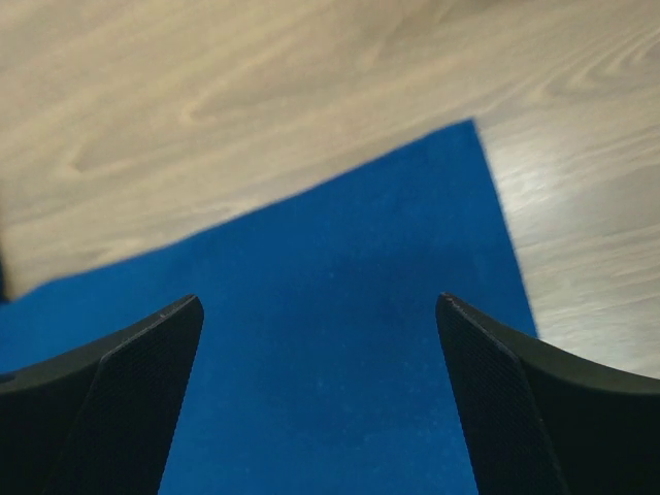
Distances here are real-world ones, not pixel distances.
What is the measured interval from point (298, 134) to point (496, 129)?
0.395 ft

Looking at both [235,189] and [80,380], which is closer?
[80,380]

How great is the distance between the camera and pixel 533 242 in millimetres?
230

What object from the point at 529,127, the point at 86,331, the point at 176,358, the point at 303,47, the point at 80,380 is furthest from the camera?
the point at 86,331

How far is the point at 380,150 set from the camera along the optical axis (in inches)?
9.80

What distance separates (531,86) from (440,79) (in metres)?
0.050

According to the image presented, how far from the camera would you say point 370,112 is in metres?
0.249

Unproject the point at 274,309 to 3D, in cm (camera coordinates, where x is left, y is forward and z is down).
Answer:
(3.9, 27.0, 4.0)

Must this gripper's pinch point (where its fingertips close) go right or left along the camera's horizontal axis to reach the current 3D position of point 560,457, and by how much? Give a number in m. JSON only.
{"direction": "right", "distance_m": 0.045}

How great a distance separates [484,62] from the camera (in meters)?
0.232

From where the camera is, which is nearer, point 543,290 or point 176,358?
point 176,358

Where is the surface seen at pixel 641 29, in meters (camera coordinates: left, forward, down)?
(-0.164, 0.212, -0.117)

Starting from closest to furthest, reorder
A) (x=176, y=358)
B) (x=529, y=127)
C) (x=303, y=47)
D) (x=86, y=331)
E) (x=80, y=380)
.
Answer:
(x=80, y=380) < (x=176, y=358) < (x=529, y=127) < (x=303, y=47) < (x=86, y=331)

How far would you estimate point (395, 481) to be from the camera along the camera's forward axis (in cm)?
25.4

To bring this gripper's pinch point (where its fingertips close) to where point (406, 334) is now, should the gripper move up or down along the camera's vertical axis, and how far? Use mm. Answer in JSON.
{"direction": "down", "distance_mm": 33}

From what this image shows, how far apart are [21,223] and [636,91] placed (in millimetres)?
431

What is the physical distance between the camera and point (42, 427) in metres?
0.068

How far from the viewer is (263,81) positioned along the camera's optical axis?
0.266 metres

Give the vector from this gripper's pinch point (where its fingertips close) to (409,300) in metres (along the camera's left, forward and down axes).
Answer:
(-0.053, 0.099, 0.012)

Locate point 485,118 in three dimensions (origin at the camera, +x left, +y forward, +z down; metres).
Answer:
(-0.088, 0.233, -0.076)

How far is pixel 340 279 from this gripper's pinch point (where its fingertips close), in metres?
0.110

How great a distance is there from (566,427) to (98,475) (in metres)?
0.092

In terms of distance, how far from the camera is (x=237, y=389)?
278 millimetres

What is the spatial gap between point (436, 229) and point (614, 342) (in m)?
0.115

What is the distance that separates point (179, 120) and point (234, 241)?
0.095 metres

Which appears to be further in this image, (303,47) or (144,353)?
(303,47)

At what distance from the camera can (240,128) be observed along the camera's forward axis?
0.889ft
